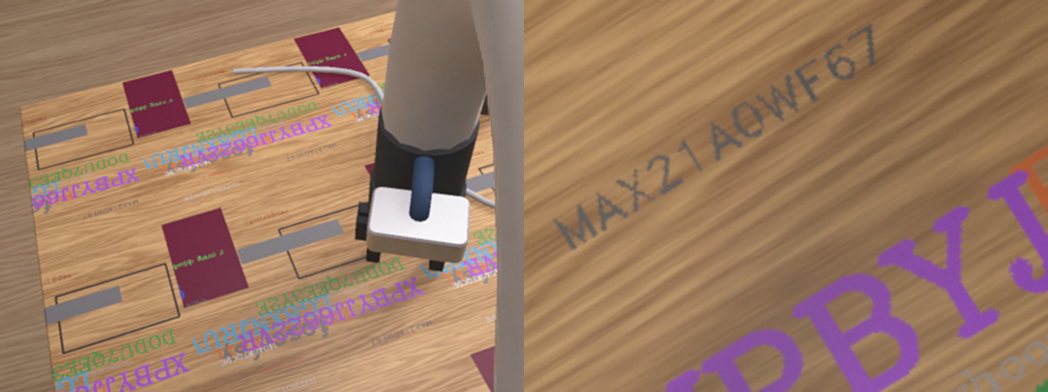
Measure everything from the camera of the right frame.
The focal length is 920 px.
how far between the surface at (1009, 194) and the surface at (606, 318)
(in millimeters) Digits only.
65
Estimate the distance that separates the surface at (650, 206) and the surface at (780, 157). (in millimeters) Digits only.
21
is the surface at (1009, 194) closer than 200 millimetres to the camera
Yes.
